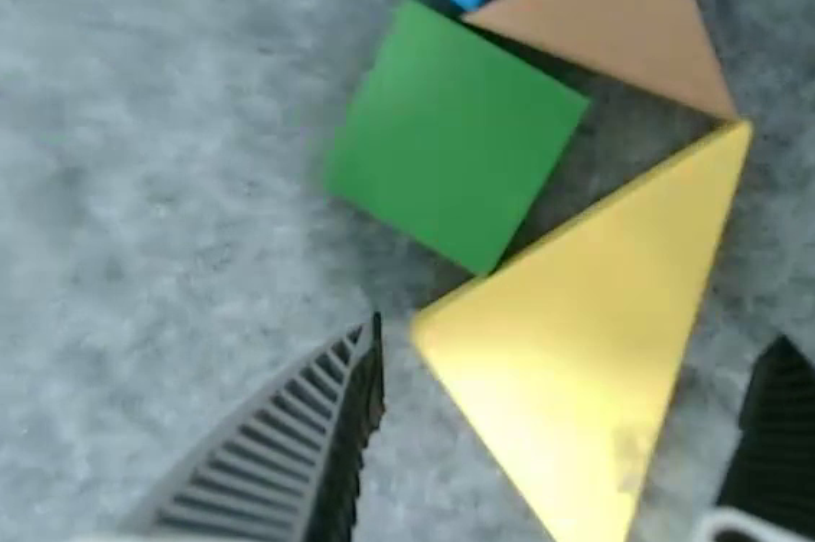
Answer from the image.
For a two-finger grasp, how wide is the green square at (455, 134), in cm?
Approximately 3.5 cm.
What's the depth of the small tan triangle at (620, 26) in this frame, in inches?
The depth is 4.1 in.
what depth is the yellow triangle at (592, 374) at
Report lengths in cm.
It's 11.7 cm away.
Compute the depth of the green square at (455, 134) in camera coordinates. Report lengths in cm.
I'd estimate 11.0 cm.
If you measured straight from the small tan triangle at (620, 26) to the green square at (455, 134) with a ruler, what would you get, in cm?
3.2 cm
